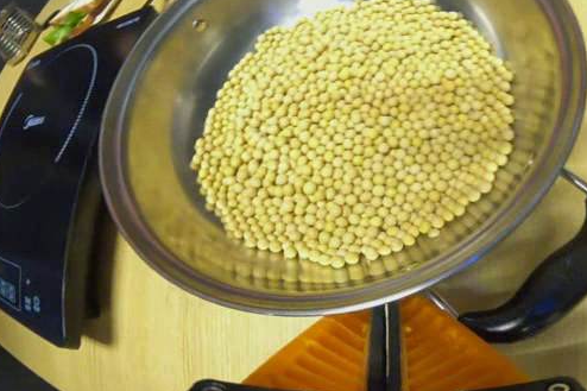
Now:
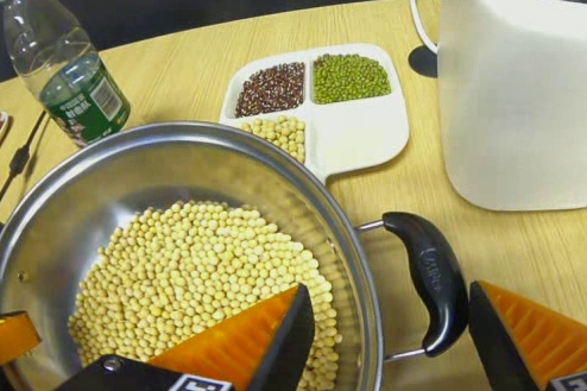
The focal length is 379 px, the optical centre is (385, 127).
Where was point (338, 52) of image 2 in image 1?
out of view
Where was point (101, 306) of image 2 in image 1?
[280, 45]
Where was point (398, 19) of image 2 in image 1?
out of view
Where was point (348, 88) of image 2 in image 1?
out of view
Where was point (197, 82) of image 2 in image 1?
out of view
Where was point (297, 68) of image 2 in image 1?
out of view
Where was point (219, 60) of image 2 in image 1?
out of view
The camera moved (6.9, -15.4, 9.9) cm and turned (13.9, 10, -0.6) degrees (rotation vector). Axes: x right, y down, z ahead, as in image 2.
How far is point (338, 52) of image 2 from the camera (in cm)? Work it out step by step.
Same point in image 1: out of view, so can't triangulate
Depth by eye ≈ 38.7 cm
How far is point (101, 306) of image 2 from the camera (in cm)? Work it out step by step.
Same point in image 1: (280, 45)
Lens distortion: too large to triangulate
Depth by eye ≈ 19.0 cm
